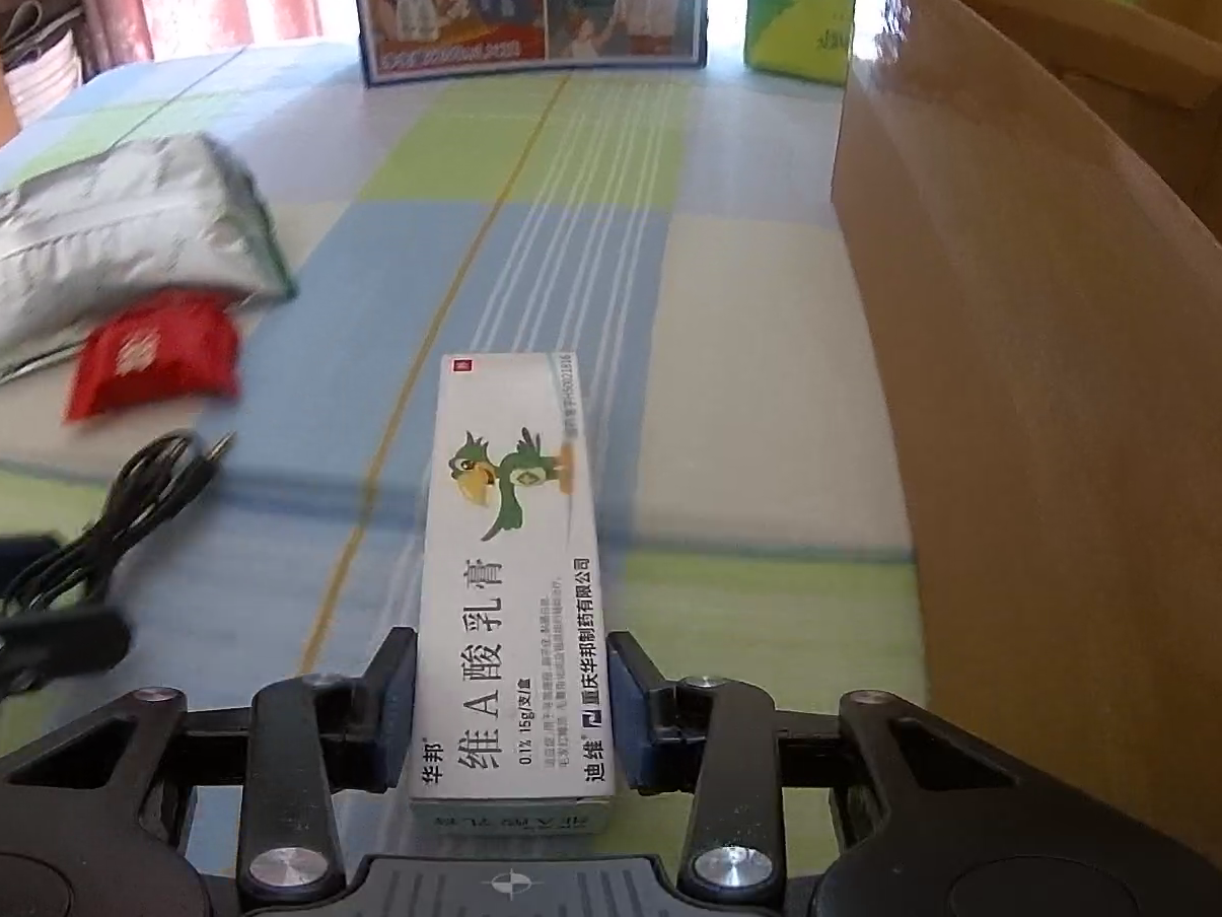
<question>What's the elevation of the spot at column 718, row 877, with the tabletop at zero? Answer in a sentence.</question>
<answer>It's 0.100m up.</answer>
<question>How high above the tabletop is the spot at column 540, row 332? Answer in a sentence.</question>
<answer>Its height is 0.000m.</answer>
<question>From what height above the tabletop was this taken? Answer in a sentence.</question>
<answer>The camera is at 0.166m.</answer>
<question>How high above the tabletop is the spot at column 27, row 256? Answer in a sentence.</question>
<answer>It's 0.045m up.</answer>
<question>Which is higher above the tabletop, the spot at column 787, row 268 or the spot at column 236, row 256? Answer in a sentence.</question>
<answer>The spot at column 236, row 256 is higher.</answer>
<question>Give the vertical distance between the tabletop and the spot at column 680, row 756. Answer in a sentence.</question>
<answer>Its height is 0.069m.</answer>
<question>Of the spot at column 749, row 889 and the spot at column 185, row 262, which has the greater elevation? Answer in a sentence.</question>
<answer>It's the spot at column 749, row 889.</answer>
